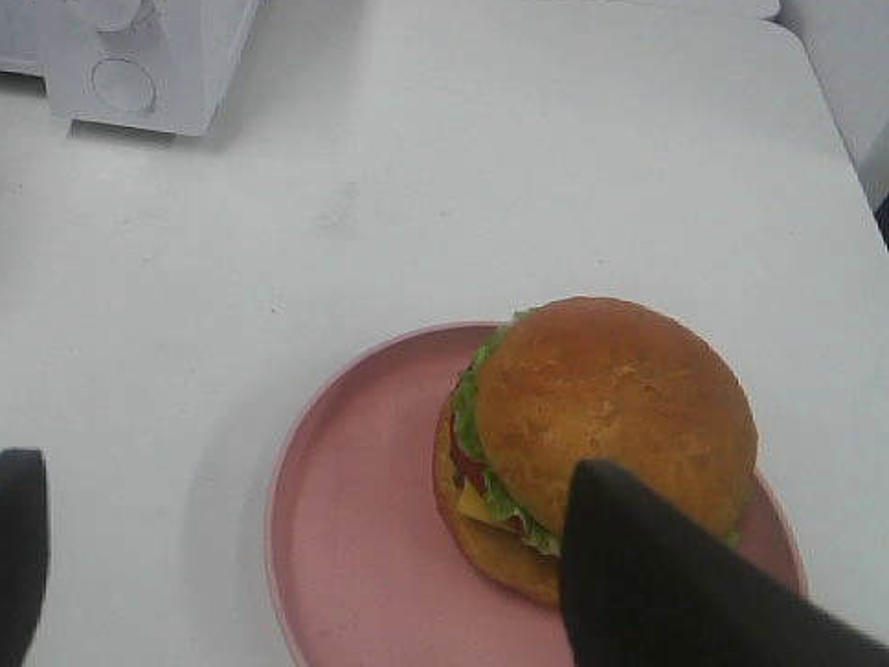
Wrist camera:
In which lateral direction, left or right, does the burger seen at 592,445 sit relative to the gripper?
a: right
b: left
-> a
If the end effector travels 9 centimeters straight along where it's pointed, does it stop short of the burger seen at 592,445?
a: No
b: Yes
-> b
